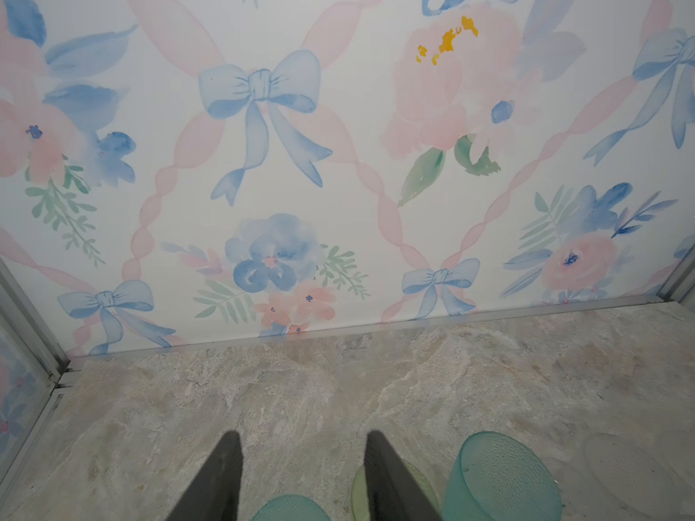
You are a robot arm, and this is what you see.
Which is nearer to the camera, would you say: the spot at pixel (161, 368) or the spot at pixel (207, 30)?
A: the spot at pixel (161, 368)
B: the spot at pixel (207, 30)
B: the spot at pixel (207, 30)
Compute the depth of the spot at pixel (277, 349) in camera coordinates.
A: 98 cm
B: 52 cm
B: 52 cm
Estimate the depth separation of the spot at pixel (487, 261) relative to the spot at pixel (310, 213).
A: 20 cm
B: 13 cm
B: 13 cm
